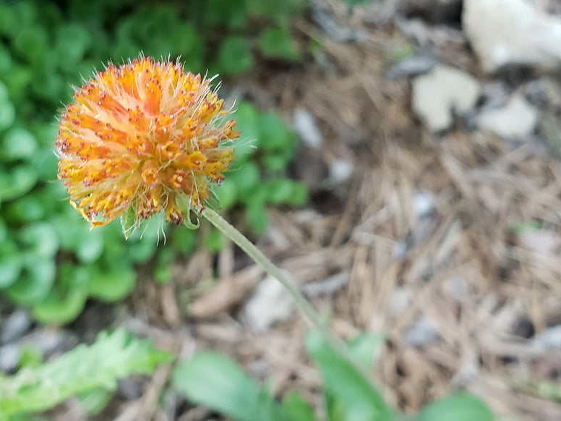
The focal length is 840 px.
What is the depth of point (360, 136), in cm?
33.7
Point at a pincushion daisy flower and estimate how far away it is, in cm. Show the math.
Pixel: (155, 155)
Edges: (82, 86), (357, 368)
Size in pixels = √((357 − 82)² + (368 − 86)²) = 394 px
Actual size ≈ 8.4 cm
Depth = focal length × actual size ÷ size in pixels = 840 × 8.4 ÷ 394 = 17.9 cm
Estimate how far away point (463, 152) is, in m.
0.337
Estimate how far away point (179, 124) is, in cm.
17.8
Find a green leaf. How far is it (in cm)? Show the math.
Pixel: (223, 388)
Edges: (178, 365), (276, 414)
Size in pixels = √((276 − 178)² + (414 − 365)²) = 110 px
Actual size ≈ 3.4 cm
Depth = focal length × actual size ÷ size in pixels = 840 × 3.4 ÷ 110 = 26.0 cm
